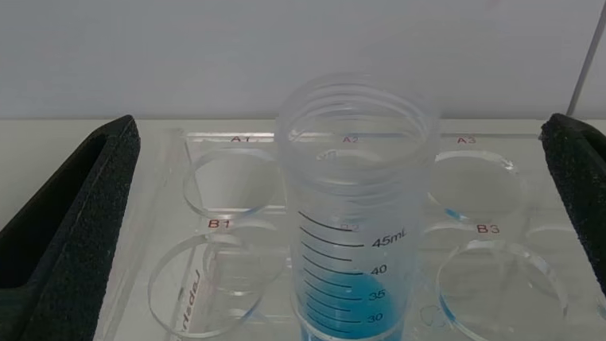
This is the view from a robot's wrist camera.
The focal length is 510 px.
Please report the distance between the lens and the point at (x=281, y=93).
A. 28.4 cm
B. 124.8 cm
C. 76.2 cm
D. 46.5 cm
A
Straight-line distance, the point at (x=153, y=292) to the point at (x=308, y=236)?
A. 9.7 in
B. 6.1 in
B
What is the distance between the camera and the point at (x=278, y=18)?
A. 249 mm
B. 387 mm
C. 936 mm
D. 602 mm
A
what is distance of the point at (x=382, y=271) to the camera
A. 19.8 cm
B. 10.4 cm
B
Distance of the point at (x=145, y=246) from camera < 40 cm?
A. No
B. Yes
B
